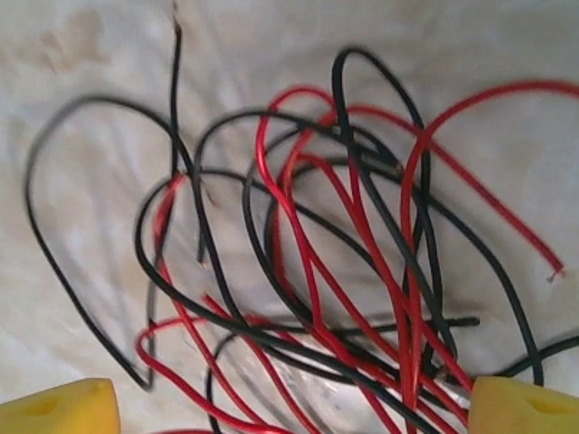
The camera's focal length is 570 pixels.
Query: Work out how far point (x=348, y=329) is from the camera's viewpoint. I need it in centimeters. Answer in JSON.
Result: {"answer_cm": 22.3}
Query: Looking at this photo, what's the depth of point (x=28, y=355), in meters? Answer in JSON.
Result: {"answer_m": 0.308}
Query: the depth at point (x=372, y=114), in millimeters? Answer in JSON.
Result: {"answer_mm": 203}
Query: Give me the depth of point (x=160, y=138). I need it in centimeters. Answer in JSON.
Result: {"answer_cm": 25.2}
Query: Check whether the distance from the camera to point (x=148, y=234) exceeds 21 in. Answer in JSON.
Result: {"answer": false}
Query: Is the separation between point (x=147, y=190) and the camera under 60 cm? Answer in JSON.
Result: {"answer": true}
